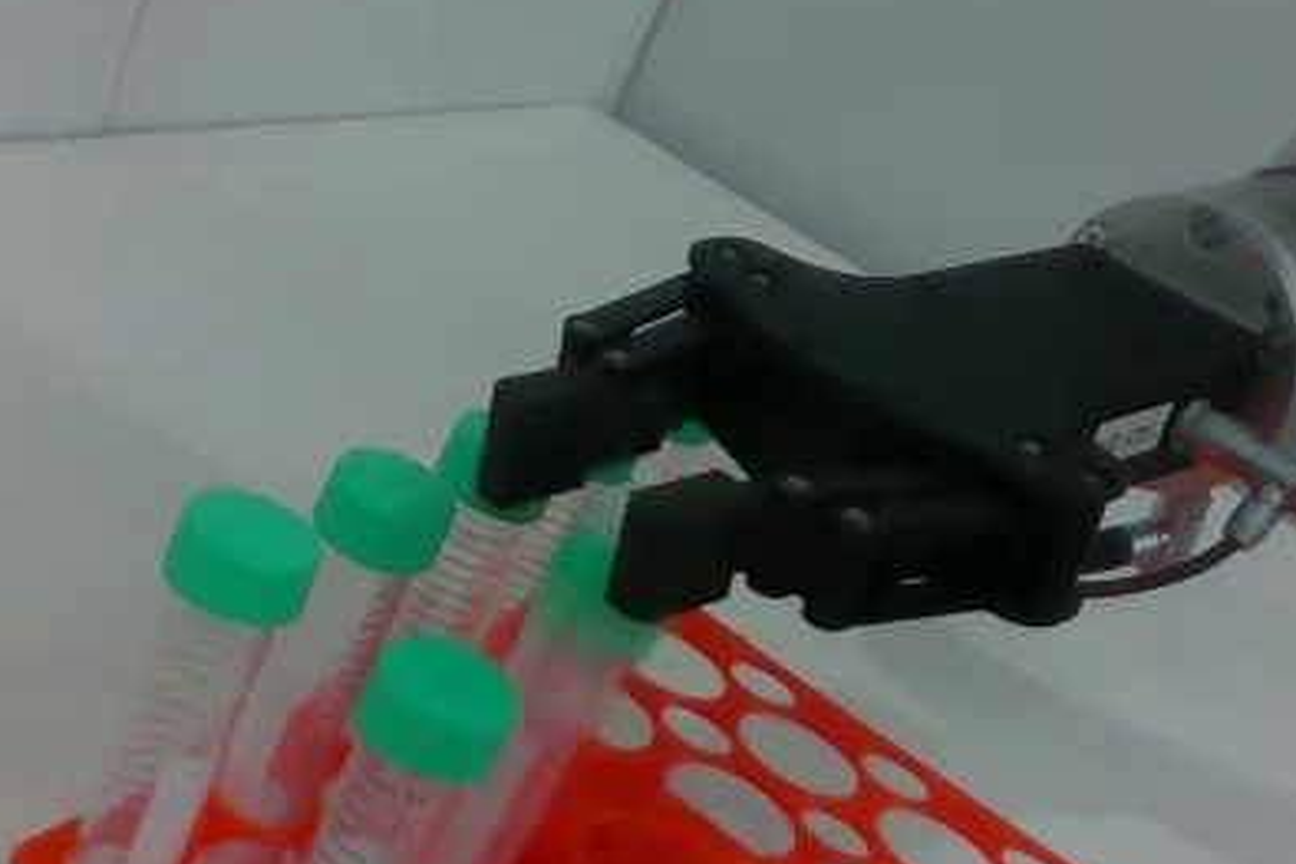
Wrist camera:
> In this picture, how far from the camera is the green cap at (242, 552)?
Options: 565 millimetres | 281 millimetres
281 millimetres
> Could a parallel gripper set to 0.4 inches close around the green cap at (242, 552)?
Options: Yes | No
No
